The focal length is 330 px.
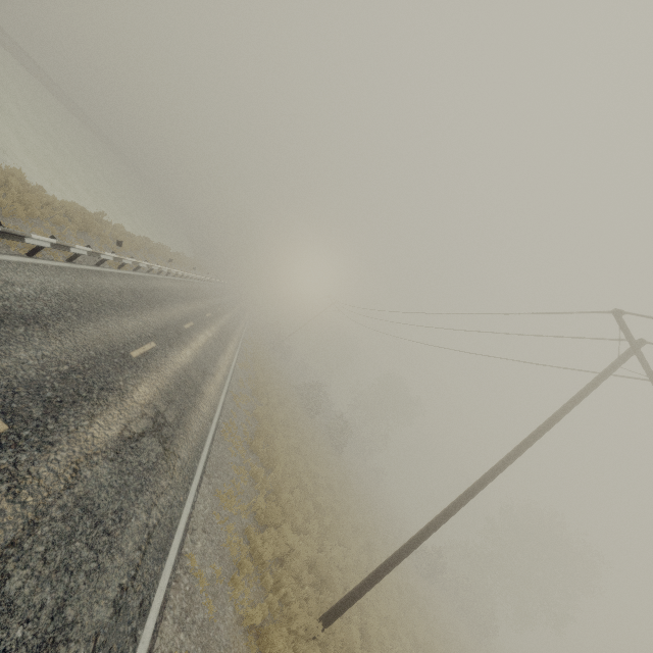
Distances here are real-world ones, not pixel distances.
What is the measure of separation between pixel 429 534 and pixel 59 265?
13430 mm

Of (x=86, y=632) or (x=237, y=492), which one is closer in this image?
(x=86, y=632)

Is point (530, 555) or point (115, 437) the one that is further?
point (530, 555)

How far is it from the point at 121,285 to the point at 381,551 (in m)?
21.7

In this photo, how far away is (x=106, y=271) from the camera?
43.8 ft

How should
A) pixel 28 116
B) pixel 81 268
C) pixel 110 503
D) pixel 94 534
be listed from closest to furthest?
pixel 94 534, pixel 110 503, pixel 81 268, pixel 28 116

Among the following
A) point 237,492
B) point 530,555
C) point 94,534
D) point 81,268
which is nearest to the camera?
point 94,534

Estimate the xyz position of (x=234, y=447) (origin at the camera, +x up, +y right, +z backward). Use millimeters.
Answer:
(-4681, -3575, -12641)

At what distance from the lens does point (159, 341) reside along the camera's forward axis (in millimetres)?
12719

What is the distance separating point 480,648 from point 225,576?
30.6m

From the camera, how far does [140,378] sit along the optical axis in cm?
946

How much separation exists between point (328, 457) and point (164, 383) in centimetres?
1996

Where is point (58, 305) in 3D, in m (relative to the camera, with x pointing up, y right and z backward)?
(0.54, -6.97, -8.50)

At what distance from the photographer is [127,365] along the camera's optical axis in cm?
928

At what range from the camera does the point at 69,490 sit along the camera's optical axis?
514 cm

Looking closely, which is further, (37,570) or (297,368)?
(297,368)

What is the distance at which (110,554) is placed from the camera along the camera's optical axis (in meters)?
5.04

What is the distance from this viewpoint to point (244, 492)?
1080 centimetres

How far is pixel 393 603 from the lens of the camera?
49.7 feet

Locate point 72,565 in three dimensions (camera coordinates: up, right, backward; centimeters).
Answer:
(-326, -345, -445)
